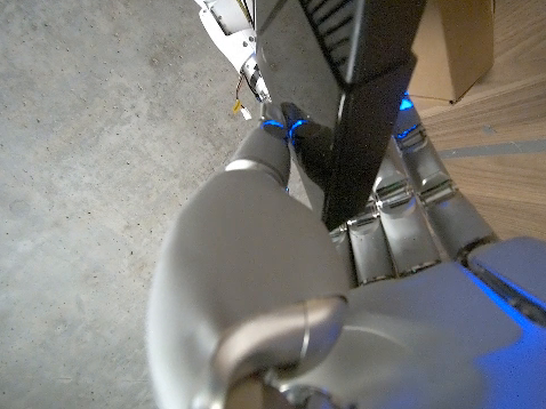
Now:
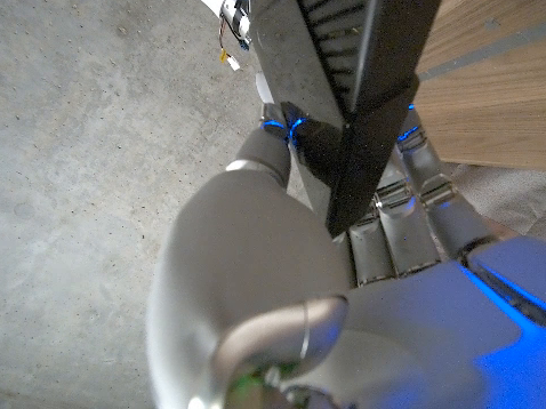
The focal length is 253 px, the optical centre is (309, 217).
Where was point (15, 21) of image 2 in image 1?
[59, 38]
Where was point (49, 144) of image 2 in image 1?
[61, 149]
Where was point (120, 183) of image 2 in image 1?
[121, 197]
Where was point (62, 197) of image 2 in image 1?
[60, 200]
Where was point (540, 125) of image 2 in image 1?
[532, 225]
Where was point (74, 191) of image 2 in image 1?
[74, 197]
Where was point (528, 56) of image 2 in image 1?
[521, 164]
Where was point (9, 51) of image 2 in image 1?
[47, 62]
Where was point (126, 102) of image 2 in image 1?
[144, 123]
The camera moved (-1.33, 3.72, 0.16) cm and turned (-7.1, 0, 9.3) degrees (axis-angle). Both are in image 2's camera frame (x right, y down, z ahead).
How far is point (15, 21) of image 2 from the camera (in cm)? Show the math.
Match in image 1: (59, 38)
Lens distortion: small, but non-square pixels can throw off triangulation
Depth ≈ 64.7 cm
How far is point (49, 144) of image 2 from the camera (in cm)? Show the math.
Match in image 1: (61, 149)
Lens distortion: small, but non-square pixels can throw off triangulation
Depth ≈ 72.2 cm
